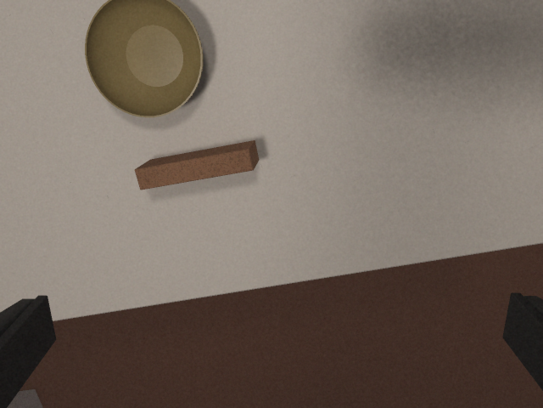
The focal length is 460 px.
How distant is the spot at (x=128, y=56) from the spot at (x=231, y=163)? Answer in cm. 14.5
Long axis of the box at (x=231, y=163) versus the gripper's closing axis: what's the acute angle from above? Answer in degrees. 11
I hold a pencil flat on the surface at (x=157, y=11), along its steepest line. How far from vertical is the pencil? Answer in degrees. 50
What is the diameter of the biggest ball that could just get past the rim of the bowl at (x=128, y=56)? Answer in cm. 10.4
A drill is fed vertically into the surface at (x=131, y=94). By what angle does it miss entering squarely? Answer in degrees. 42
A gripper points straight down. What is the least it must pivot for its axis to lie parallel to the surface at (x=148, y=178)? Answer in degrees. 90
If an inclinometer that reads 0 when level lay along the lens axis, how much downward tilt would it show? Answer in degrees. 71
